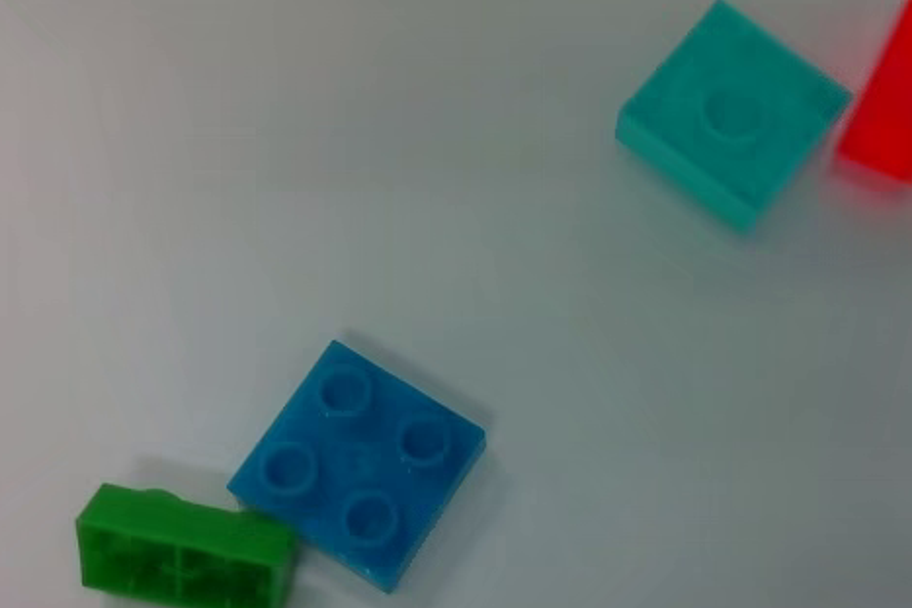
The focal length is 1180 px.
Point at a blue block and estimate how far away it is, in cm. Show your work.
Pixel: (362, 460)
Edges: (282, 414), (438, 514)
Size in the image = √((438 − 282)² + (514 − 414)²) = 185 px
Real size ≈ 3.0 cm
Distance = focal length × real size / size in the image = 1180 × 3.0 / 185 = 19.1 cm
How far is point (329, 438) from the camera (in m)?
0.19
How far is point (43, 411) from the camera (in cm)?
20.1
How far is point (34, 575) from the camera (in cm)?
19.3
